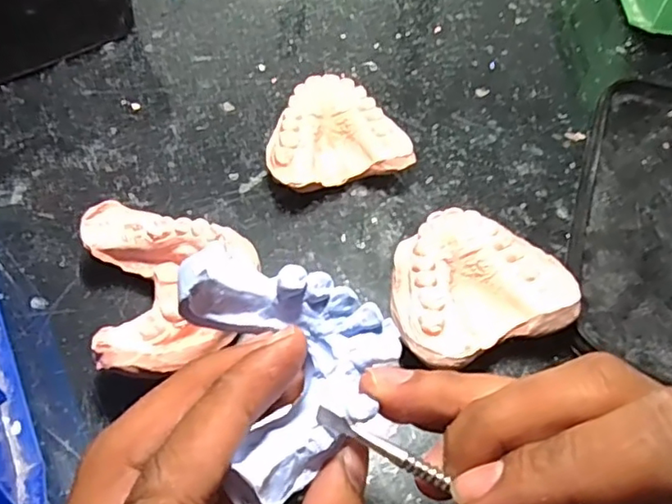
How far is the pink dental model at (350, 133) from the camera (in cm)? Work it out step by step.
Edge pixels: (265, 155), (416, 156)
Real size: about 7.4 cm
Size in the image = sqrt((416 - 265)^2 + (156 - 155)^2) = 151 px
Focal length: about 590 px
Depth = focal length * real size / size in the image = 590 * 7.4 / 151 = 28.9 cm
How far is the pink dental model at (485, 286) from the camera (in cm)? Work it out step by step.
Edge pixels: (389, 296), (581, 296)
Real size: about 8.0 cm
Size in the image = 581 - 389 = 192 px
Depth = focal length * real size / size in the image = 590 * 8.0 / 192 = 24.6 cm
